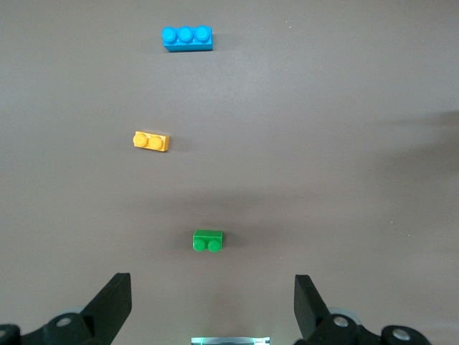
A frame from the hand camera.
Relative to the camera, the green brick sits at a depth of 59.7 centimeters.
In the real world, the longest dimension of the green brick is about 6.4 centimeters.
